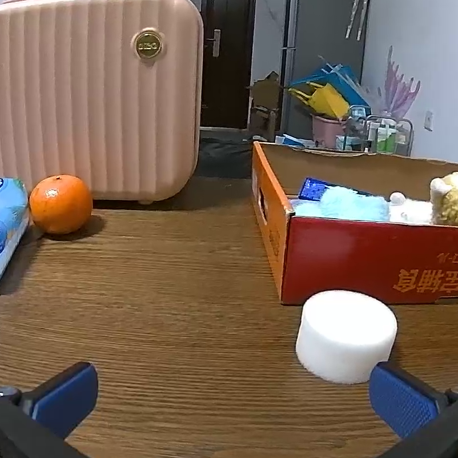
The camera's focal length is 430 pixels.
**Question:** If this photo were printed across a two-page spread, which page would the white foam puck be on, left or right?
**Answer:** Right

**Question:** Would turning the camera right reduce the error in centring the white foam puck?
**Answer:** Yes

